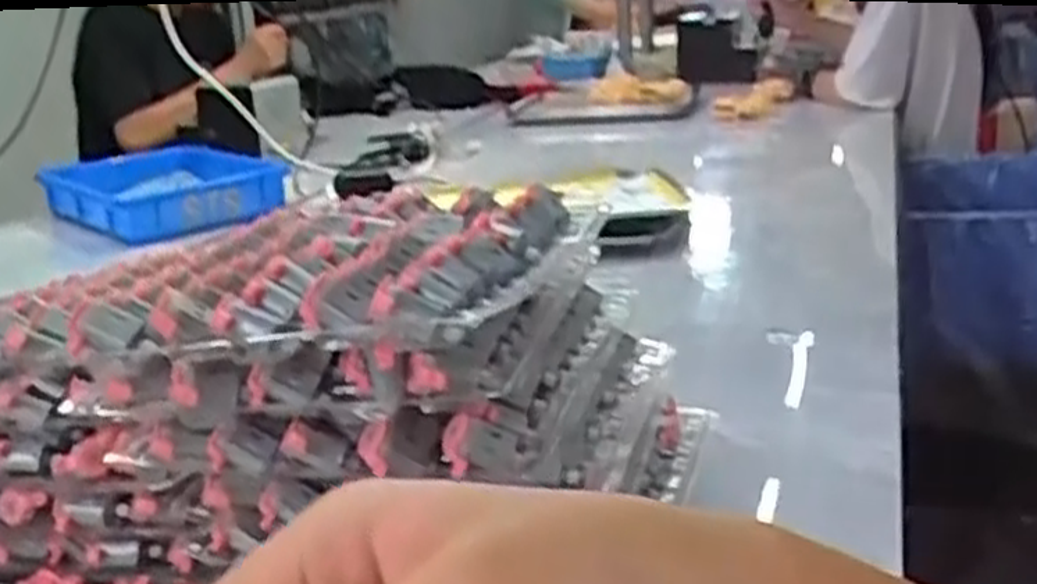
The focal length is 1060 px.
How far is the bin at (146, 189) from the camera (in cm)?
146.9
